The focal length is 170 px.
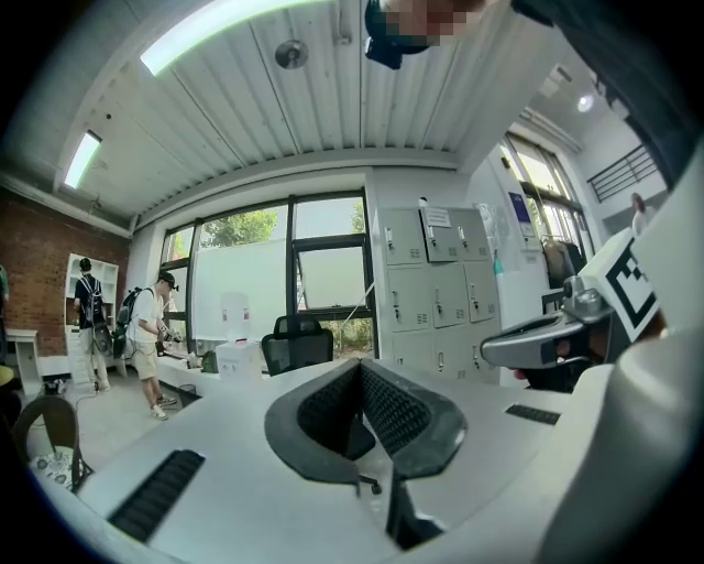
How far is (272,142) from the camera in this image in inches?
53.28

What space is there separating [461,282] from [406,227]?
548 mm

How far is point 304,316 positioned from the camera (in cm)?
116.0

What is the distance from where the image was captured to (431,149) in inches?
62.94

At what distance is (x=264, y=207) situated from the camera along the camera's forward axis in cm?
193.2

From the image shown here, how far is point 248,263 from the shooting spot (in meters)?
1.843

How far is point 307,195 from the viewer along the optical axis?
1931 millimetres

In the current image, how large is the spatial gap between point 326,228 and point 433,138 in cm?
166.0

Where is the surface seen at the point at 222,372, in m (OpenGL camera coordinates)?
(-1.131, -0.795, -1.089)

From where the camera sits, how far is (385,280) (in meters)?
1.060

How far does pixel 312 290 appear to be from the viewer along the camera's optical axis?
187.7 centimetres

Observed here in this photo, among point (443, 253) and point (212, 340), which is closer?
point (443, 253)

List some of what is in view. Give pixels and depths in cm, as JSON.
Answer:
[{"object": "chair", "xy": [295, 340], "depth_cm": 110.4}]

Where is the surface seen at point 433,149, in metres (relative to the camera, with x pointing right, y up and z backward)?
(0.961, 1.594, -1.598)

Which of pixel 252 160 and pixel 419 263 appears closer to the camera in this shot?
pixel 419 263

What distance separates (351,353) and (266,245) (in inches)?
64.42

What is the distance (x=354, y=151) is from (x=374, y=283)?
147.7 cm

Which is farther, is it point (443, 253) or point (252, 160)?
point (252, 160)
